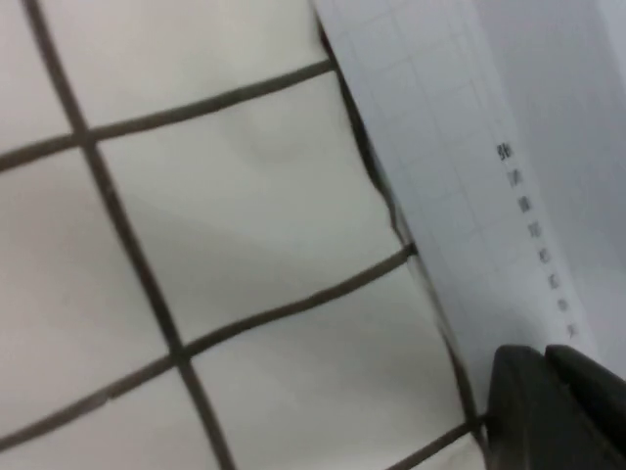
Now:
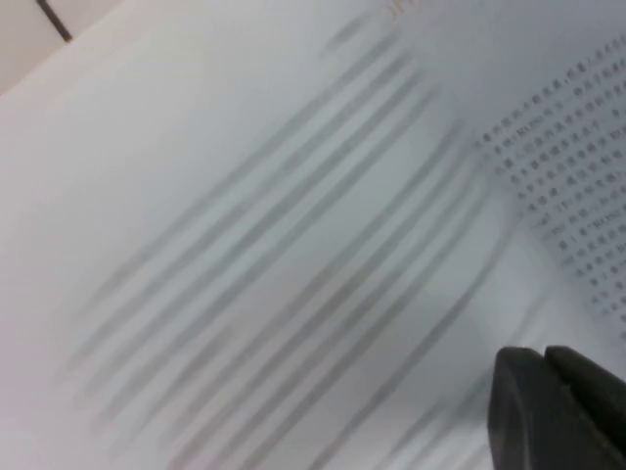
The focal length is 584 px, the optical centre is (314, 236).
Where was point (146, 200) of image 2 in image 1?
out of view
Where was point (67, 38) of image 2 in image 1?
out of view
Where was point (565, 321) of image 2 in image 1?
out of view
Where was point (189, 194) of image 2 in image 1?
out of view
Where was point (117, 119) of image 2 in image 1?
out of view
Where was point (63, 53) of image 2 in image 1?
out of view
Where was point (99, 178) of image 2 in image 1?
out of view
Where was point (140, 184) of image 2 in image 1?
out of view
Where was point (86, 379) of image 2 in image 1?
out of view
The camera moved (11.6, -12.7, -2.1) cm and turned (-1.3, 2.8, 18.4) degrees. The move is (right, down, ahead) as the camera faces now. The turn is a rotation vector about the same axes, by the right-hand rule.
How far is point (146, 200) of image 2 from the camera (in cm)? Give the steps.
Same point in image 1: out of view, so can't triangulate
Estimated depth ≈ 17.8 cm
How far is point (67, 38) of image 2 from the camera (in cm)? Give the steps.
Same point in image 1: out of view, so can't triangulate
Estimated depth ≈ 17.5 cm
